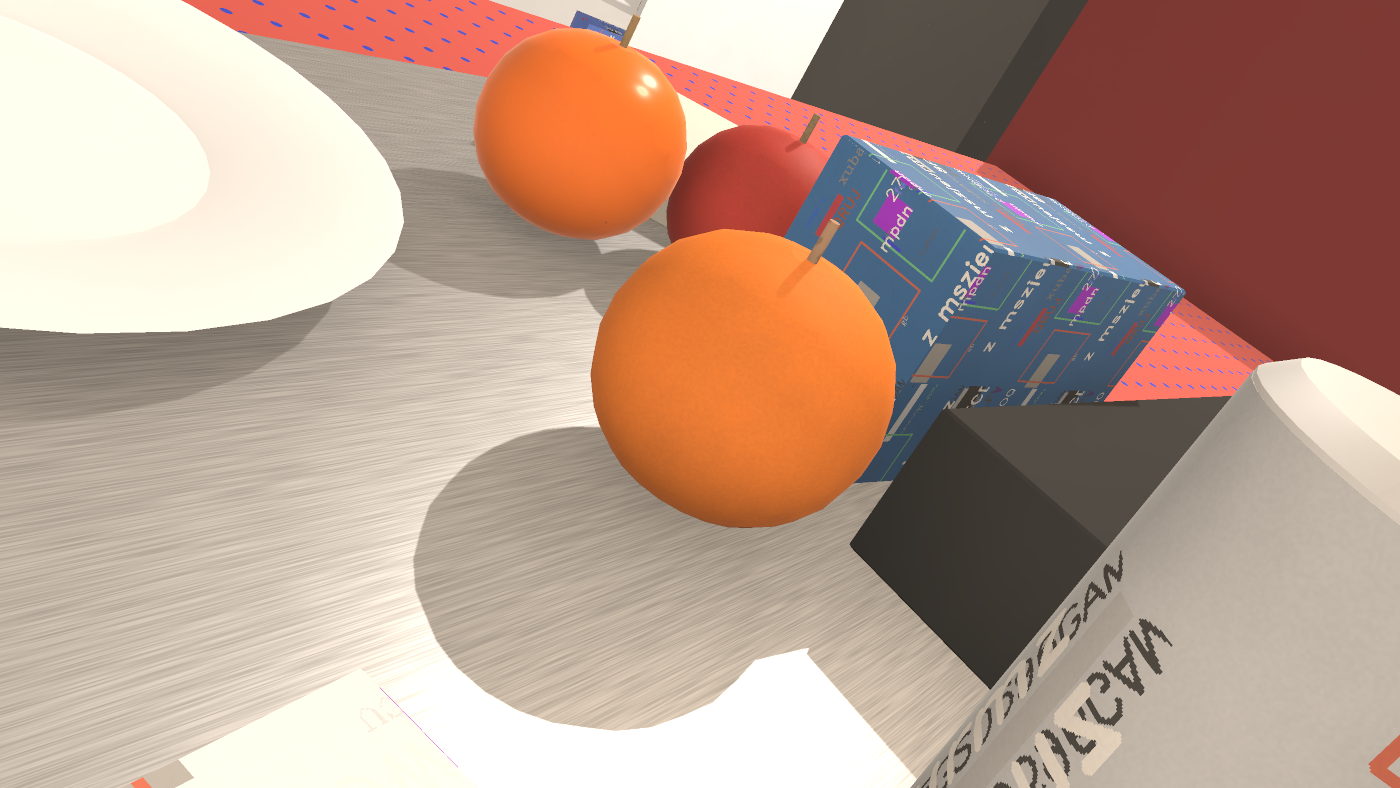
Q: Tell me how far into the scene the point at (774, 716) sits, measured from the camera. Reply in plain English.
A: The photo places the point at (774, 716) at a depth of 220 millimetres.
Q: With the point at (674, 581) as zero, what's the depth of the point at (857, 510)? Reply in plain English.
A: The depth offset of the point at (857, 510) relative to the point at (674, 581) is 69 millimetres.
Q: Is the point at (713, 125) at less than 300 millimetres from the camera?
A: no
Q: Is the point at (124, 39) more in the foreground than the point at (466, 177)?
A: yes
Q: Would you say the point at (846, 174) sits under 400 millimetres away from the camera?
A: yes
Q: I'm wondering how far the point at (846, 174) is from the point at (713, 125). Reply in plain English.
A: Between the point at (713, 125) and the point at (846, 174), the distance is 204 millimetres.
